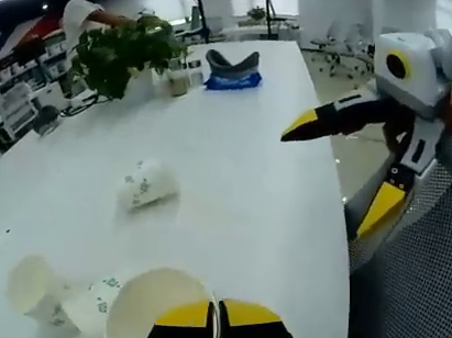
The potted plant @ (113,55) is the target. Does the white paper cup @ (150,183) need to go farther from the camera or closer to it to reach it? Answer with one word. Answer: farther
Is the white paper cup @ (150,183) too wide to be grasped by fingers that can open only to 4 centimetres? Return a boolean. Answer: True
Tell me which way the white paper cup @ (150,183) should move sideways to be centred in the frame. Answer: right
